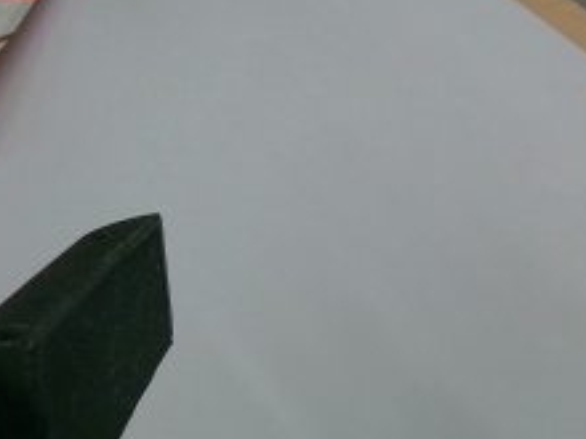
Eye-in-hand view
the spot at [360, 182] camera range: 0.29 metres
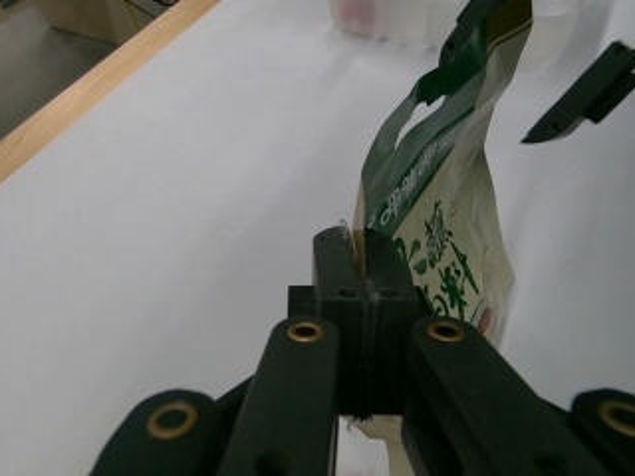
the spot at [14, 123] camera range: 1.42 metres
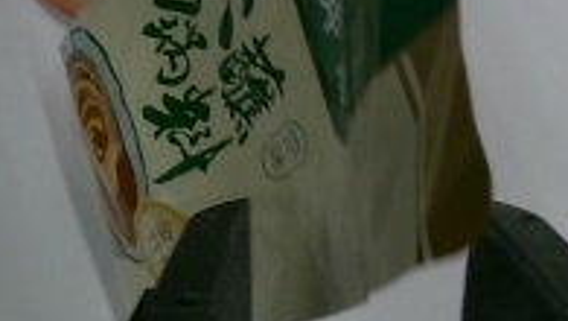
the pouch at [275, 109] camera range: 0.13 metres
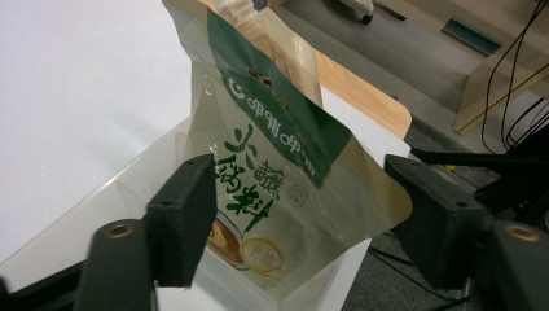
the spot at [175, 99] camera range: 0.29 metres
